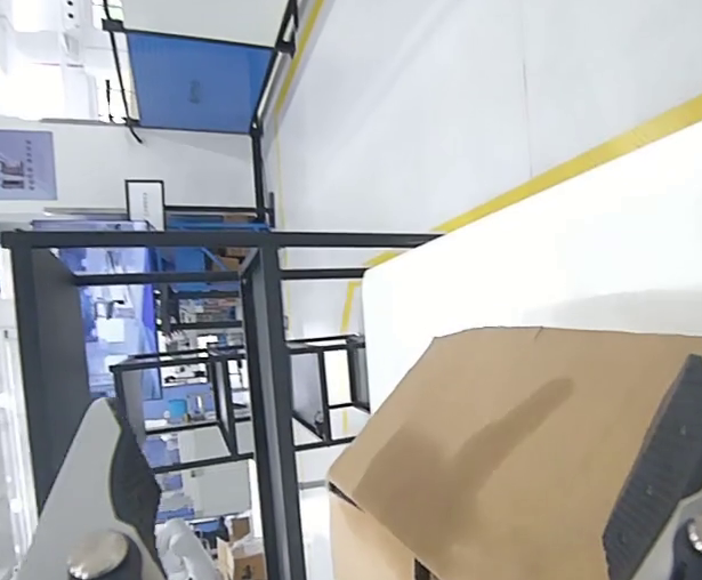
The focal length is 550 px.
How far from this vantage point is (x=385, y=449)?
299 millimetres

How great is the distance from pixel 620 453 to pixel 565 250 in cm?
20.3

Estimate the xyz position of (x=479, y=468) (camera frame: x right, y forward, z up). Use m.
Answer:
(0.051, 0.218, -0.077)

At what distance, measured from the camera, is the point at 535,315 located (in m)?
0.385

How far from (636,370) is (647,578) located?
0.463 ft

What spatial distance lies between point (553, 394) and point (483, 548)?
7.3cm

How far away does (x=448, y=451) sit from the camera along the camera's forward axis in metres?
0.248

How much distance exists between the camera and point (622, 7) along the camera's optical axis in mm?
1075

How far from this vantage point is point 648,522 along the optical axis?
0.076 meters

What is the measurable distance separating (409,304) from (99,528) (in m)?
0.559

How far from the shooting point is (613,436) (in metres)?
0.176

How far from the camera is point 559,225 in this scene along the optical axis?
355 mm

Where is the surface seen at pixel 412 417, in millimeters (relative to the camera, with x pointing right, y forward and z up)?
(32, 308, -77)

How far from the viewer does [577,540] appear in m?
0.151

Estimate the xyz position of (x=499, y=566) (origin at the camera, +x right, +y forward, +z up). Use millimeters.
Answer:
(46, 165, -91)

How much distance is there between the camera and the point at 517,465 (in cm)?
20.2

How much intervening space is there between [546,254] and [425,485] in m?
0.199
